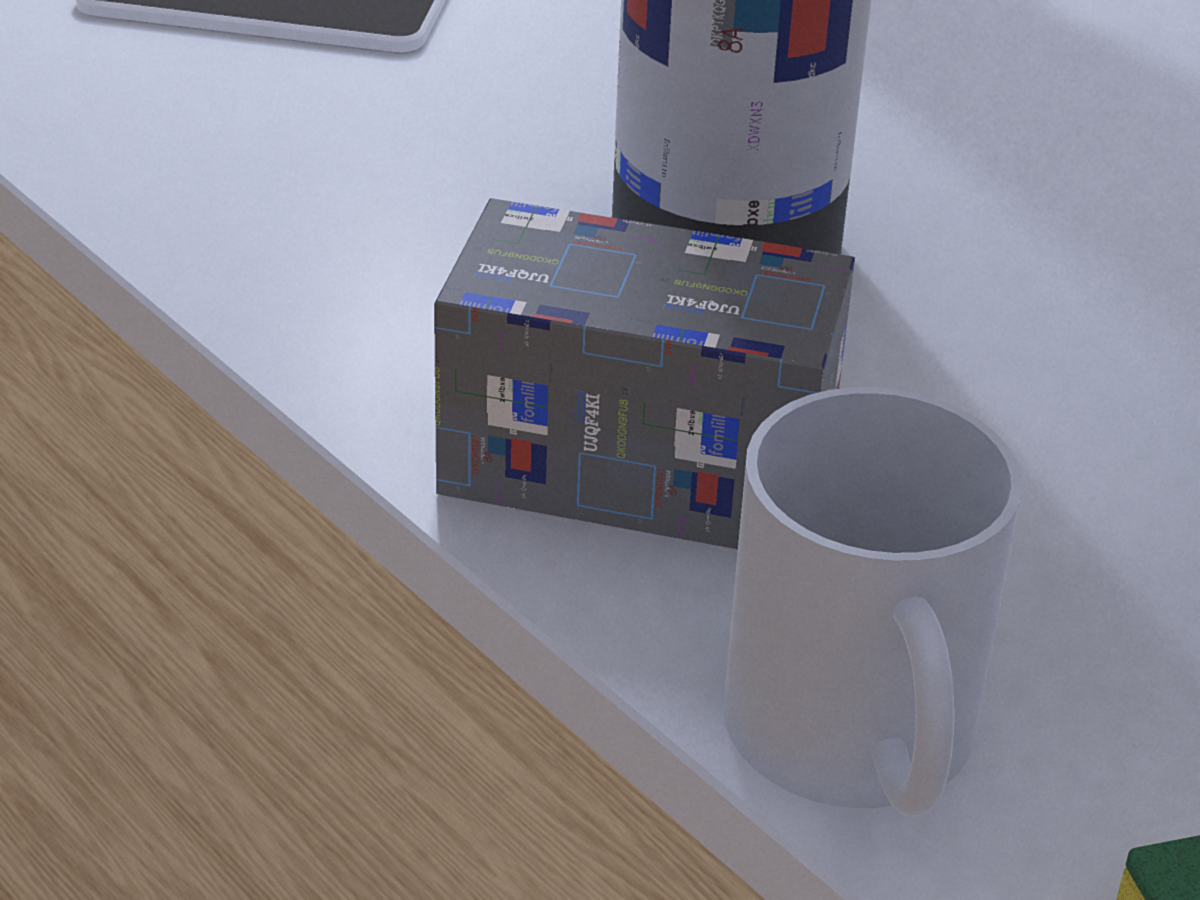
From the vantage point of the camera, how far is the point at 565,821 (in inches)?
62.80

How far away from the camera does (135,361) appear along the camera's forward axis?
1989 mm

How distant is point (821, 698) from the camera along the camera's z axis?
648 millimetres

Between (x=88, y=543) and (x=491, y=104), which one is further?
(x=88, y=543)

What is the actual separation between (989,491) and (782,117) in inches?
7.93

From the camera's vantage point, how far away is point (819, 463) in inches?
26.85

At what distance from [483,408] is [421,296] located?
12.8 cm

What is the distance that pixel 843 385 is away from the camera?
83.0 cm

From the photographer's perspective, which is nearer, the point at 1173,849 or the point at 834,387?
the point at 1173,849

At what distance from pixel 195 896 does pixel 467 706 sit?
0.249m

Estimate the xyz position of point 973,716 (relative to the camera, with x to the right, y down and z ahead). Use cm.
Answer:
(10.7, 7.7, 67.3)

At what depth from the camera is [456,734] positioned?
1656mm

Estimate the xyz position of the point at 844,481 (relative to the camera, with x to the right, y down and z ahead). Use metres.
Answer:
(0.072, 0.009, 0.689)

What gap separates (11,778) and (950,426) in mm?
1093

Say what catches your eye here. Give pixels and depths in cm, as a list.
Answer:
- box (624, 365): 72.3 cm

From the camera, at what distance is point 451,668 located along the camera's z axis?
1708 millimetres

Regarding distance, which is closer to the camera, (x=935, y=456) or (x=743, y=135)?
(x=935, y=456)

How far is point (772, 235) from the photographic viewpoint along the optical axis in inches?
33.12
